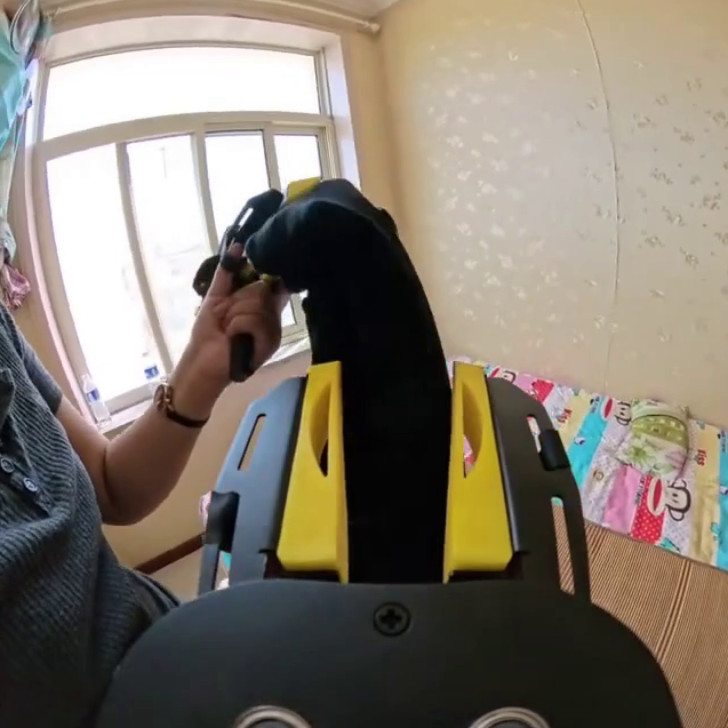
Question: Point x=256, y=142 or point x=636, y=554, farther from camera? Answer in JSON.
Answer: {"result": "point x=256, y=142"}

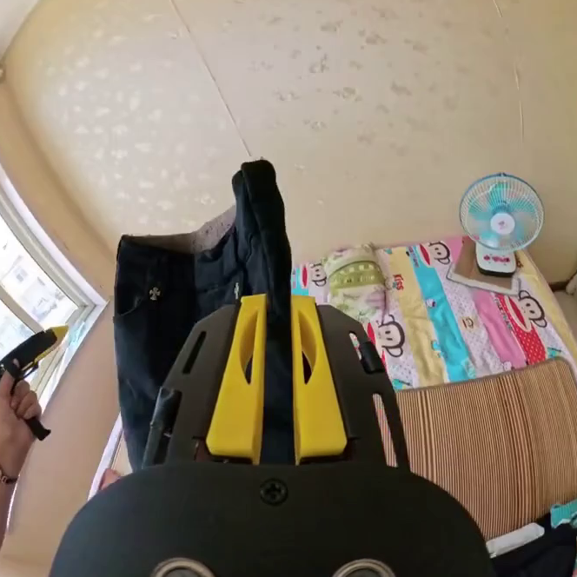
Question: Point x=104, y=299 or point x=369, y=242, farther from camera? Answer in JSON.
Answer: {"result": "point x=104, y=299"}

